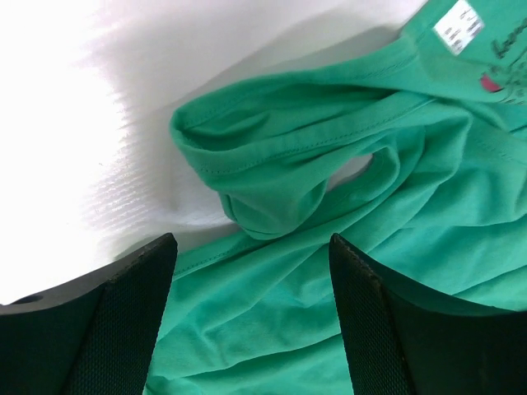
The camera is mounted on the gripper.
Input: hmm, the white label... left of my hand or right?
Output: Right.
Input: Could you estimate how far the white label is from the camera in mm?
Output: 141mm.
